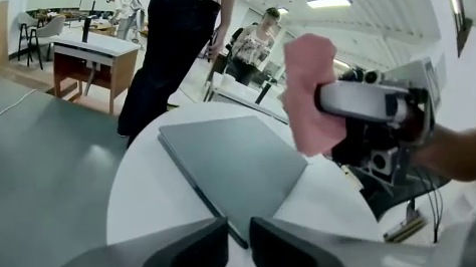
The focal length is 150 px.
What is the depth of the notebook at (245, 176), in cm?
18.8
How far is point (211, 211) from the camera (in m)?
0.133
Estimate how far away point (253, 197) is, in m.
0.163
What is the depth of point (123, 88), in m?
1.083
